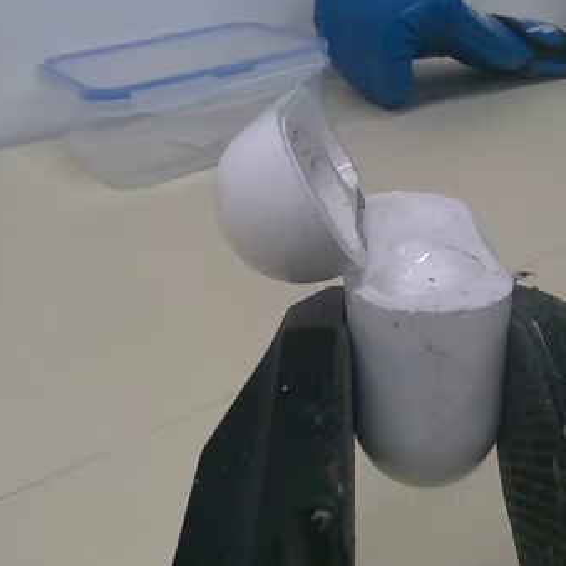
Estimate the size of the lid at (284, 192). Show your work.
Physical size ≈ 2.1 cm
Edges: (250, 124), (328, 278)
Size in pixels = √((328 - 250)² + (278 - 124)²) = 173 px
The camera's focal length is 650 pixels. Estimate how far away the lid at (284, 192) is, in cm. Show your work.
Distance from the camera = focal length × physical size / size in pixels = 650 × 2.1 / 173 = 7.9 cm
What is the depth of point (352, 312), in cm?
7.8
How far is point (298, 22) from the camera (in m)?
0.672
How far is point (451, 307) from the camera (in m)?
0.073
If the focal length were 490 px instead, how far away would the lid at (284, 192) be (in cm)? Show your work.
Distance from the camera = focal length × physical size / size in pixels = 490 × 2.1 / 173 = 5.9 cm
